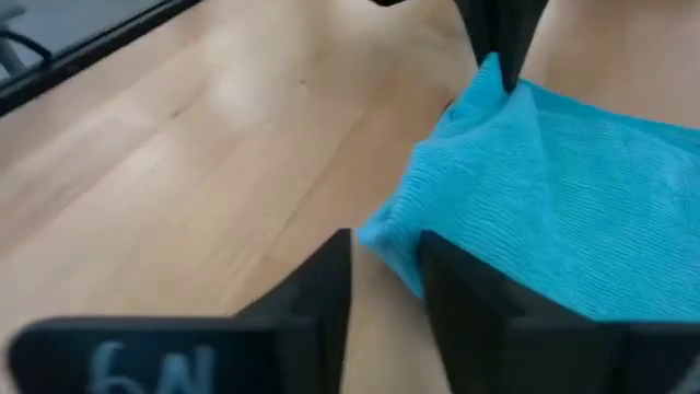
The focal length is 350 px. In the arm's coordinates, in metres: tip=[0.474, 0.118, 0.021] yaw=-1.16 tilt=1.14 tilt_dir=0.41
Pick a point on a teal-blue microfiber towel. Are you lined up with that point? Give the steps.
Teal-blue microfiber towel: at (552, 182)
Going straight down, the gripper lands at: (384, 257)
Gap right in the image ~ 0.076 m
Gap up in the image ~ 0.047 m
Image right, in the arm's axes = (cos(yaw), sin(yaw)) = (cos(-1.16), sin(-1.16)) = (0.399, -0.917)
Image up, in the arm's axes = (-sin(yaw), cos(yaw)) = (0.917, 0.399)
Move = gap right * image right + gap up * image up = 0.076 * (0.399, -0.917) + 0.047 * (0.917, 0.399) = (0.073, -0.051) m
Goal = tip + move = (0.474, 0.118) + (0.073, -0.051) = (0.547, 0.067) m
Distance to move = sqrt(0.073**2 + (-0.051)**2) = 0.089 m
Lined up (within 0.02 m)? 0.089 >= 0.02, so no
